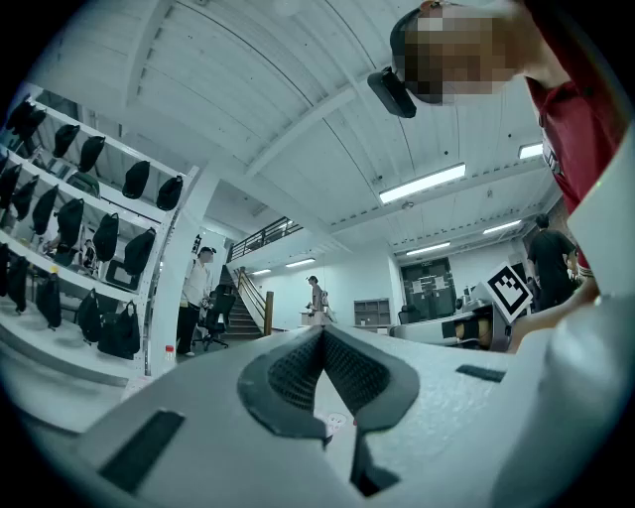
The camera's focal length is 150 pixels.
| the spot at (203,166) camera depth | 1.47 m |
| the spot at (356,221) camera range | 3.01 m |
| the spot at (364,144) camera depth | 1.61 m |
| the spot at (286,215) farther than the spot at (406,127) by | 1.28 m |
